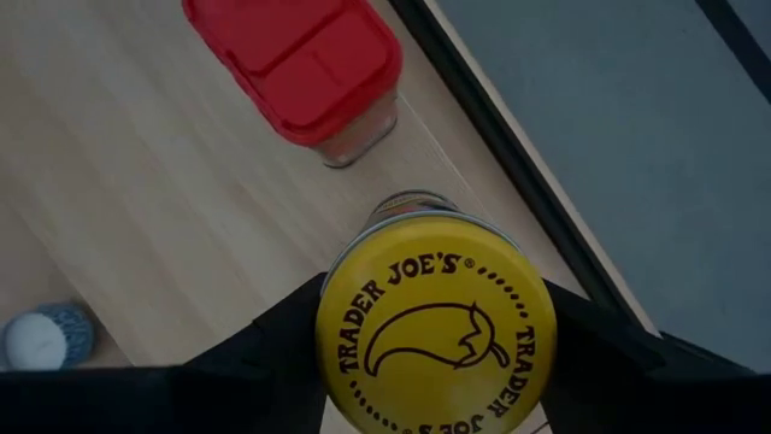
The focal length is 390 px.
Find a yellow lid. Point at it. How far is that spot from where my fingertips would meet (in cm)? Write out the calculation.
Where the fingertips would meet: at (427, 284), depth ≈ 10.9 cm
Yellow lid: at (437, 323), depth ≈ 7.3 cm
Forward = object depth - fingertip depth = 7.3 - 10.9 = -3.6 cm
Right of the fingertips ≈ -0.2 cm
Down from the fingertips ≈ 0.1 cm
Total distance = √(forward² + right² + down²) = √((-3.6)² + (-0.2)² + 0.1²) = 3.6 cm
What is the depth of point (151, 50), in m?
0.20
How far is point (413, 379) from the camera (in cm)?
7.4
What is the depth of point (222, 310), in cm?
20.7
